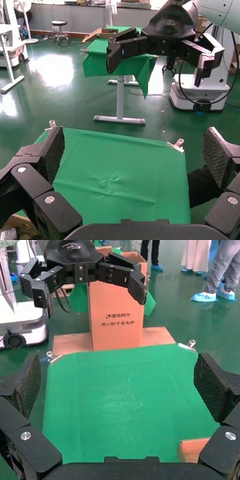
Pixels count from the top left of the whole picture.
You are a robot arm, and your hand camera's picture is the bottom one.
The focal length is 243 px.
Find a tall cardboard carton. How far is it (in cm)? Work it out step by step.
Pixel: (116, 313)
Endpoints: (89, 316), (143, 312)
Span in pixels = sqrt((143 - 89)**2 + (316 - 312)**2) = 54 px
Actual span ~ 40.3 cm
Distance = focal length * actual span / span in pixels = 243 * 40.3 / 54 = 181.3 cm
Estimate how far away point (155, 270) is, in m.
3.803
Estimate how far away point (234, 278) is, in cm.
274.8
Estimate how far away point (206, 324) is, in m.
2.337
